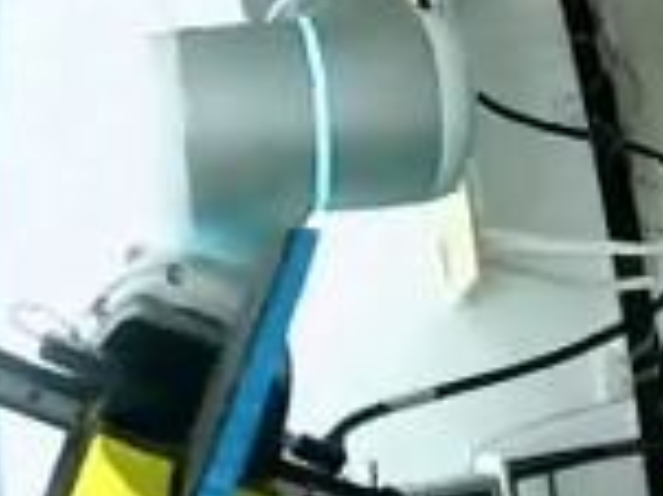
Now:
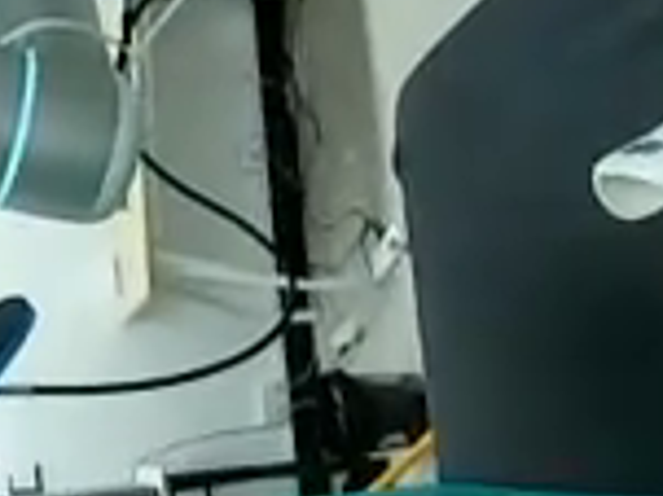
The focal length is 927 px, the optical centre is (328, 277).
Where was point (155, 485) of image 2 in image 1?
[495, 473]
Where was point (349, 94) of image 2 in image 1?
[662, 42]
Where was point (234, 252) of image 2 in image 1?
[564, 222]
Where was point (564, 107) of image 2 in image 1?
out of view
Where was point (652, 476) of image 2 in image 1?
out of view
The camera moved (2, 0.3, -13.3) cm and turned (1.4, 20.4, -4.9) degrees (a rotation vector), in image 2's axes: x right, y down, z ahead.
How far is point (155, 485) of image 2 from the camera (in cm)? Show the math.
In image 1: (495, 473)
Lens distortion: too large to triangulate
Depth ≈ 284.6 cm
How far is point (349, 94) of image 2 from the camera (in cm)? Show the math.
In image 1: (662, 42)
Lens distortion: too large to triangulate
Depth ≈ 309.3 cm
